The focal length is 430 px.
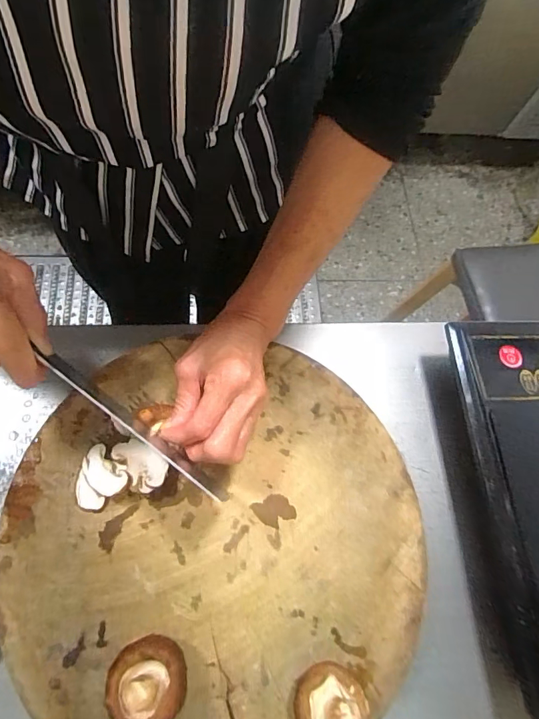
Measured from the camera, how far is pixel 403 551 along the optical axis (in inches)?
15.11

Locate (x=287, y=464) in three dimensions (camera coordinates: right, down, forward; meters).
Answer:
(0.015, 0.092, 0.392)

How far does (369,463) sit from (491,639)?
18.1cm

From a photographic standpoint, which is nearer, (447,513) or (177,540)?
(177,540)

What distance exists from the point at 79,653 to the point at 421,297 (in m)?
1.01

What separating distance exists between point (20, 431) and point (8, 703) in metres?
0.21

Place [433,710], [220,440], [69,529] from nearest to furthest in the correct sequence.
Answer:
[220,440], [69,529], [433,710]

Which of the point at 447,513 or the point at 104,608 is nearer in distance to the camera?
the point at 104,608

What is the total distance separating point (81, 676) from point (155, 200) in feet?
1.26

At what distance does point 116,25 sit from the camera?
17.5cm

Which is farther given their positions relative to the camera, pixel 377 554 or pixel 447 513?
pixel 447 513

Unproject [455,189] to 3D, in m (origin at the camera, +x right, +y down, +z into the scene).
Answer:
(0.661, -0.612, 1.569)

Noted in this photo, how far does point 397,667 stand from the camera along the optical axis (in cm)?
35.8

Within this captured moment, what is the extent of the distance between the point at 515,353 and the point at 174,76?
0.39m

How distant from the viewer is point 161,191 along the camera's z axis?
14.65 inches

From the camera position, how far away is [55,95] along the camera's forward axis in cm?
20.7

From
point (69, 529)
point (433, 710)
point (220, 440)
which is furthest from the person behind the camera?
point (433, 710)

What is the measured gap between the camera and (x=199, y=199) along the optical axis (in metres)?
0.39

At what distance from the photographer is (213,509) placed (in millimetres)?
371

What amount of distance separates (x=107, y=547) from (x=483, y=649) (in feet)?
1.11

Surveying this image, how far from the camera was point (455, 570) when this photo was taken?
0.43m

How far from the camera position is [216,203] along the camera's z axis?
1.327 ft

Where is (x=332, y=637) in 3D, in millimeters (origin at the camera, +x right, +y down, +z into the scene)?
(48, 216, 356)
